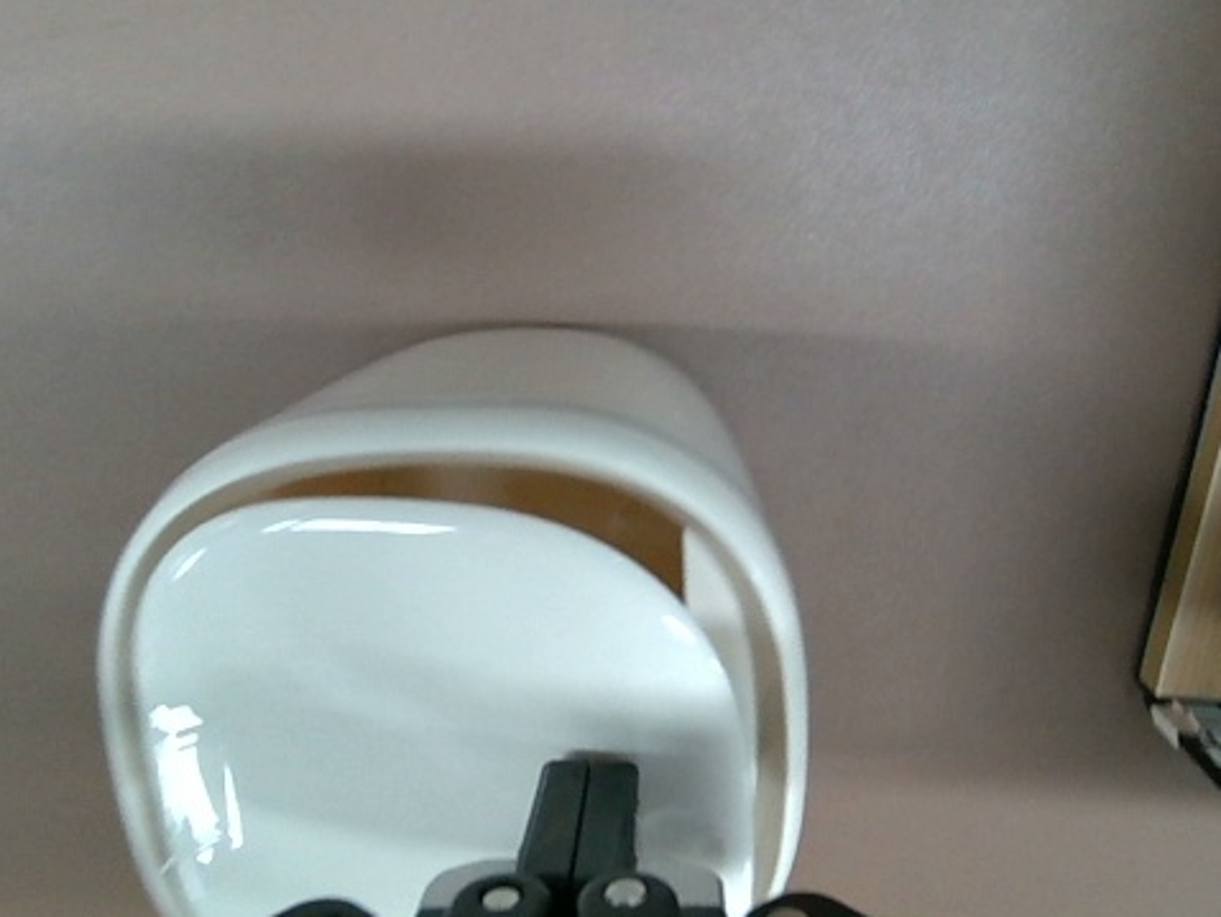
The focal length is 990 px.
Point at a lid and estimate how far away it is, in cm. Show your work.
Pixel: (361, 675)
Opposite edges: (109, 733), (728, 686)
Span in the image = √((728 - 109)² + (733 - 686)²) = 621 px
Real span ≈ 11.6 cm
Distance from the camera = focal length · real span / span in the image = 990 · 11.6 / 621 = 18.5 cm
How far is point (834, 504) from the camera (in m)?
0.312
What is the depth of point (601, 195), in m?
0.287
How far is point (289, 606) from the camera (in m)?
0.173
